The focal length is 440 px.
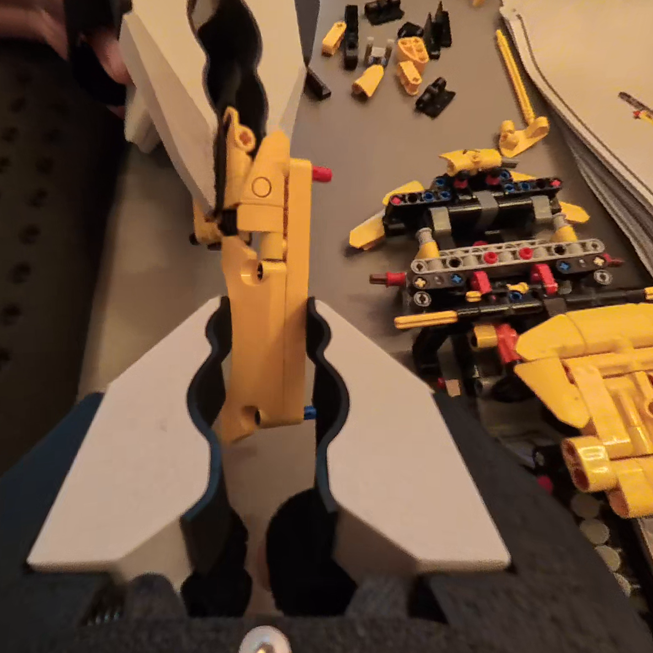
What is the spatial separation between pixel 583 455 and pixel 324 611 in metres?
0.106

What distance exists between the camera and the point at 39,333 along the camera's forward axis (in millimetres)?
177

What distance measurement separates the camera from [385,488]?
0.242 ft

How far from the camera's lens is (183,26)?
5.74 inches

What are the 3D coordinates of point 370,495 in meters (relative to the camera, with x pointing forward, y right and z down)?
(0.072, 0.006, 0.028)

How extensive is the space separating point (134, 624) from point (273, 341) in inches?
3.89

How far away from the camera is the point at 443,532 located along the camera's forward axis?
0.068m

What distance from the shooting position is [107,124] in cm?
24.0

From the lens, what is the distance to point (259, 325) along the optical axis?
0.141 meters

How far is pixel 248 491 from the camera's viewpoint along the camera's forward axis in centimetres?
17.9

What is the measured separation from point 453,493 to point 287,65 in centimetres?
16.0

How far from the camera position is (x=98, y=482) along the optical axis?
0.069 m

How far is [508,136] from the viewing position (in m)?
0.271

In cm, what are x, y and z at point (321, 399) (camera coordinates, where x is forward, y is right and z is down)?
(10.8, -0.2, 1.8)

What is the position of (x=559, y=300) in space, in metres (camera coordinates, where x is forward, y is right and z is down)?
(0.185, 0.088, -0.009)
